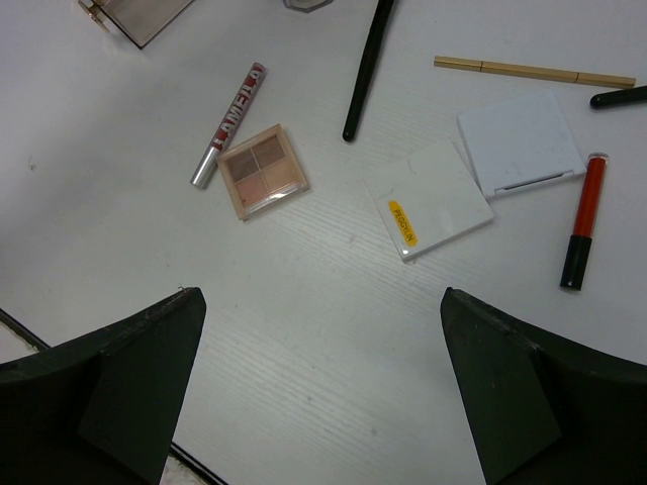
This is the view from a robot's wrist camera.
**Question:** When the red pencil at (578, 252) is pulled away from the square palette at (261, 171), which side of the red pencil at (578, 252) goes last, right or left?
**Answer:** left

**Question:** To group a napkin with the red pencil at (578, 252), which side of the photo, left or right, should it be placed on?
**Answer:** right

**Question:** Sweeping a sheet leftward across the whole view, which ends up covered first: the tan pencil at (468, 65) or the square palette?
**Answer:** the tan pencil

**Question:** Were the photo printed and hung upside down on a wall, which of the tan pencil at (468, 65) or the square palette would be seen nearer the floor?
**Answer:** the tan pencil

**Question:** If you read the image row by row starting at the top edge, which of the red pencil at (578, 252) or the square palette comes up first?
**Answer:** the square palette

